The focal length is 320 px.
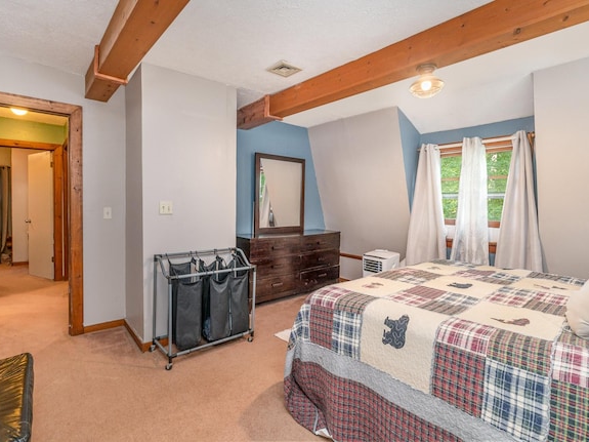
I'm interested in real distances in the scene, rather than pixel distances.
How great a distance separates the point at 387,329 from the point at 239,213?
110 inches

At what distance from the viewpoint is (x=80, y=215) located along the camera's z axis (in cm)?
287

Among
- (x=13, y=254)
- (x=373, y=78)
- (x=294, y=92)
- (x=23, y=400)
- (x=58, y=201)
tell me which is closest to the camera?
(x=23, y=400)

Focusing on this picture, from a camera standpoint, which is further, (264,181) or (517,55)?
(264,181)

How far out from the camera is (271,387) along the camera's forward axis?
86.4 inches

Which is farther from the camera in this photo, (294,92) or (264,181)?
(264,181)

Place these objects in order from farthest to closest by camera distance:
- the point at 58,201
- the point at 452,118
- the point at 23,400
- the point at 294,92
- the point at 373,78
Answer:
1. the point at 58,201
2. the point at 452,118
3. the point at 294,92
4. the point at 373,78
5. the point at 23,400

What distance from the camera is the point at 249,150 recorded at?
407 centimetres

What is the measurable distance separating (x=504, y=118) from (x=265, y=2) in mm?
2799

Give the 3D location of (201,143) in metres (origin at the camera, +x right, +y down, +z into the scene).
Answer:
(-0.85, -0.71, 2.89)

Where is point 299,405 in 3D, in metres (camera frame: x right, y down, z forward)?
(0.03, 1.08, 1.88)

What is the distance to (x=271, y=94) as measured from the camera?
10.7 ft

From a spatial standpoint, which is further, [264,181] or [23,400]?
[264,181]

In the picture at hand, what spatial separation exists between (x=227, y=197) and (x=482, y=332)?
7.71 ft

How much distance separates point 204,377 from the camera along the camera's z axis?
228 centimetres

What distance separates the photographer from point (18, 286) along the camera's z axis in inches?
172

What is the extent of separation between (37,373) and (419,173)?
13.4 feet

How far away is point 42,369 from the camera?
231 cm

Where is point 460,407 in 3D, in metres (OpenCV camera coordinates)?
(0.65, 0.73, 1.28)

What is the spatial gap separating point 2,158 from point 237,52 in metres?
6.46

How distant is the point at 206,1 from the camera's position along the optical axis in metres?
1.78

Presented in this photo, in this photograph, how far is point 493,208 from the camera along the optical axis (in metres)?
3.61

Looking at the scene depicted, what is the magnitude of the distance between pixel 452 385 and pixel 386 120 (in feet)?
9.81
